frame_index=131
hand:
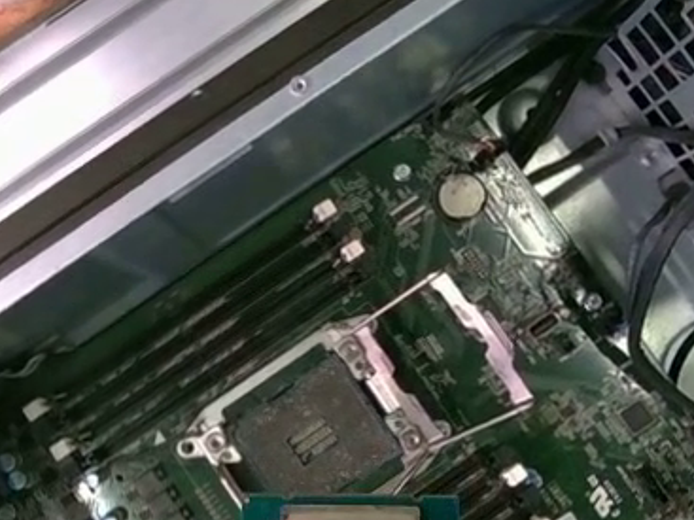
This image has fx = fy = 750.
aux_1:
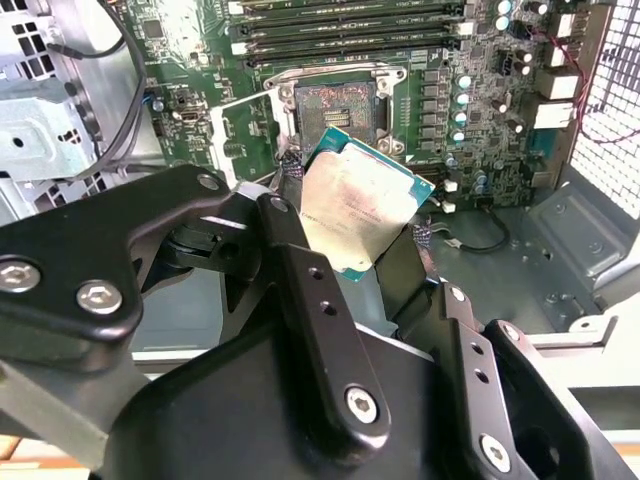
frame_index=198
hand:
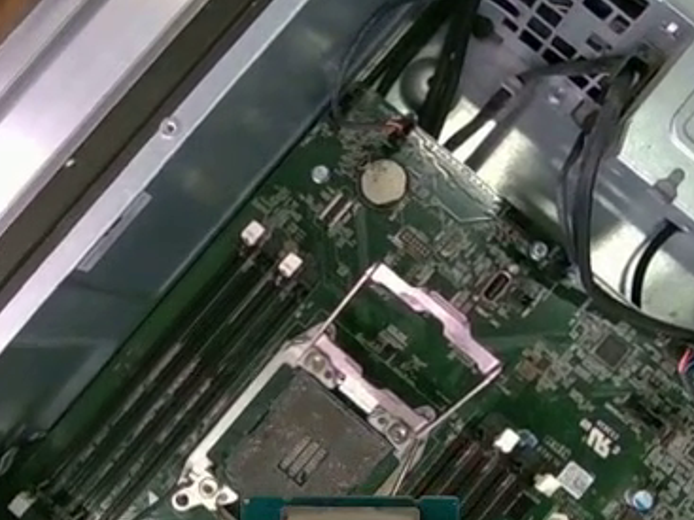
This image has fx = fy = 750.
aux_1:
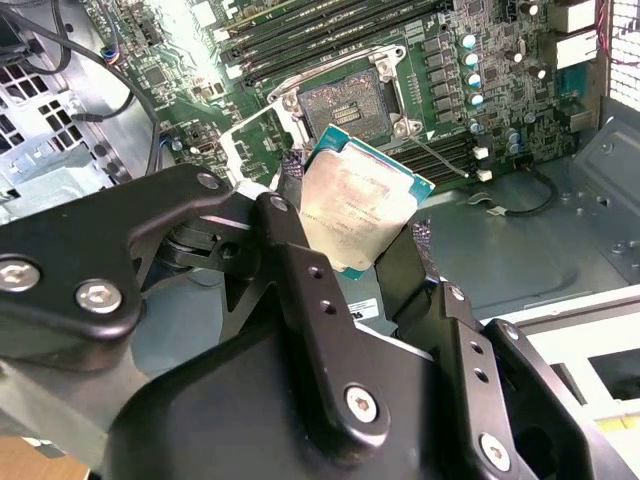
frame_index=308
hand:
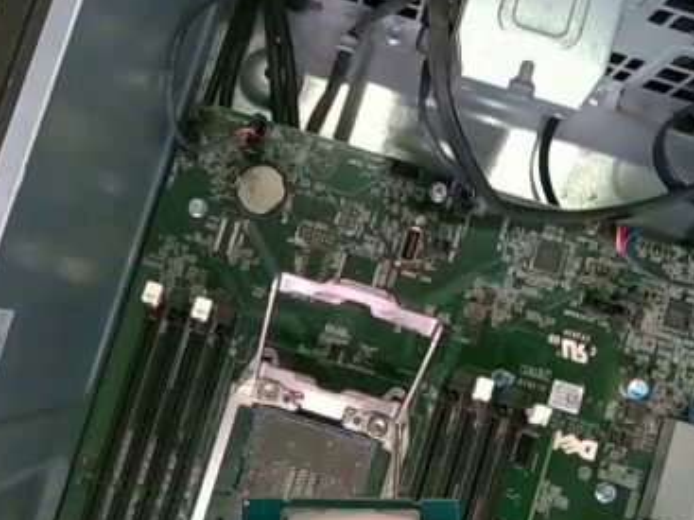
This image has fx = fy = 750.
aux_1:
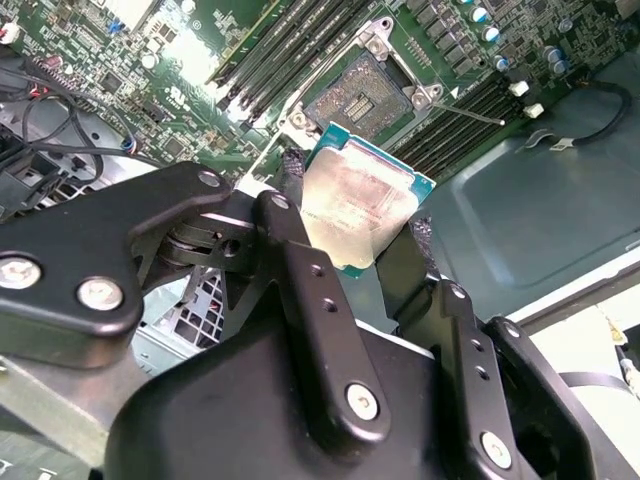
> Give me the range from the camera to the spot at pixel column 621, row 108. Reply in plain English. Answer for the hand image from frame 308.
The camera is 342 millimetres from the spot at pixel column 621, row 108.
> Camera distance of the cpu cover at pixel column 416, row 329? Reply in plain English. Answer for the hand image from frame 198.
The camera is 326 millimetres from the cpu cover at pixel column 416, row 329.
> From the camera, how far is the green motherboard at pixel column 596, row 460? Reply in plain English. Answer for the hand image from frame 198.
Maybe 323 millimetres.
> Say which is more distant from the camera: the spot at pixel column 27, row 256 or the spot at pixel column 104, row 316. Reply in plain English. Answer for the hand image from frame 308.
Probably the spot at pixel column 104, row 316.
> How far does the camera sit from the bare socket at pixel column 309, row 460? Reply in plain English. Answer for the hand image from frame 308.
It's roughly 300 millimetres from the lens.
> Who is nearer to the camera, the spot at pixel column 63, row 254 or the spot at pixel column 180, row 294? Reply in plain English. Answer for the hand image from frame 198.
the spot at pixel column 63, row 254
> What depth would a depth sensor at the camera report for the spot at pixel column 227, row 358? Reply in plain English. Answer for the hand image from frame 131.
Around 323 millimetres.
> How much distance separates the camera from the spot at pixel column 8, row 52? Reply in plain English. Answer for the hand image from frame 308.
Depth: 163 millimetres.
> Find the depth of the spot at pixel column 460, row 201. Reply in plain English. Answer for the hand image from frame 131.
The camera is 332 millimetres from the spot at pixel column 460, row 201.
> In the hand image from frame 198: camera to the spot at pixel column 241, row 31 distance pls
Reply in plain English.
183 millimetres, roughly.
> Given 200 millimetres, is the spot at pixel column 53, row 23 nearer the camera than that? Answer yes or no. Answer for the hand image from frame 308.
Yes.
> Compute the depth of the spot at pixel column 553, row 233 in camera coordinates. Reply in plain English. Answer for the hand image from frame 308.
319 millimetres from the camera.
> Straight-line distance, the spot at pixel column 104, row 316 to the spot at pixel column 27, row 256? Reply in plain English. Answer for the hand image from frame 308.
Around 109 millimetres, point to point.
